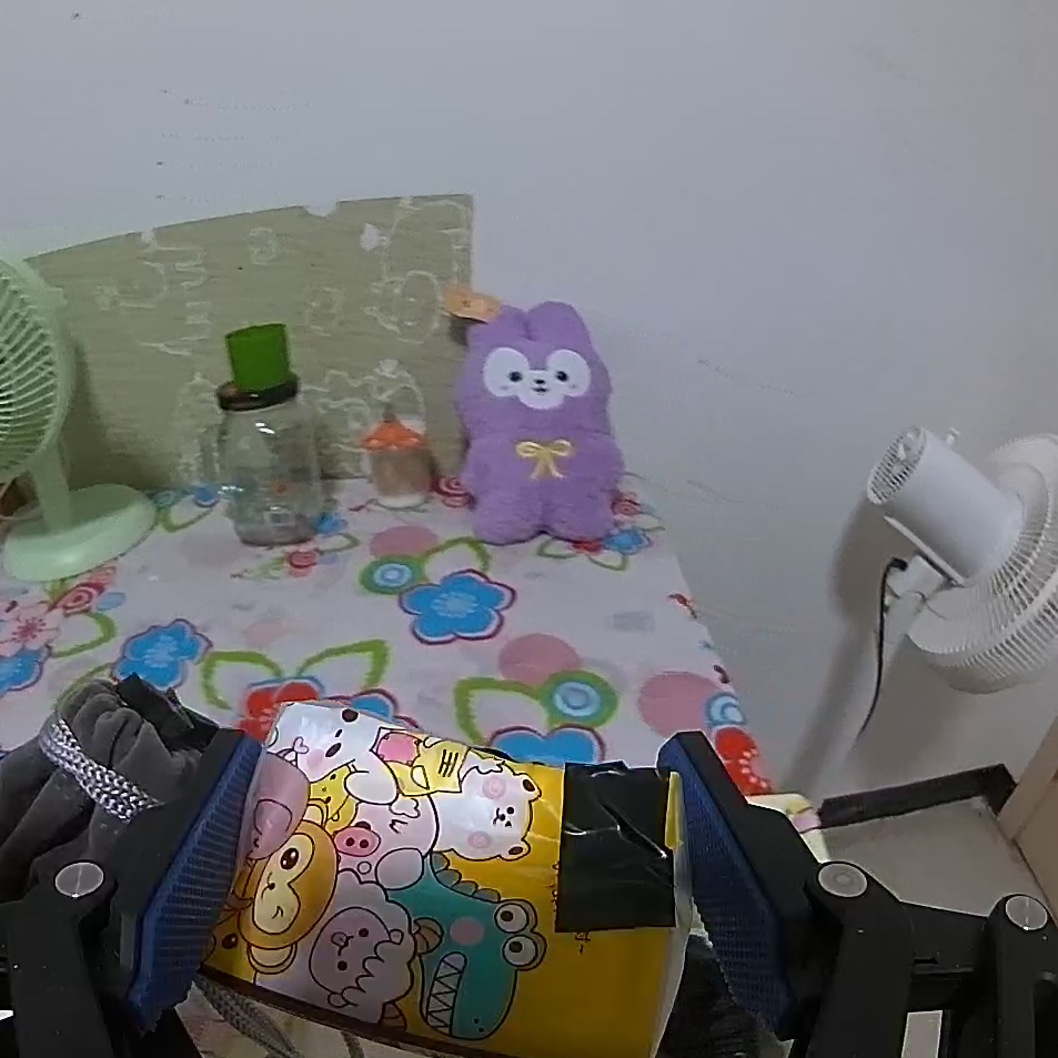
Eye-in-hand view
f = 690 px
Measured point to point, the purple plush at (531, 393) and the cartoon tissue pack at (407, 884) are 50 cm apart.
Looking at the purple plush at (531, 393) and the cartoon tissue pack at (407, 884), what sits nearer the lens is the cartoon tissue pack.
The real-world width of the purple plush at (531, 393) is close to 12 cm.
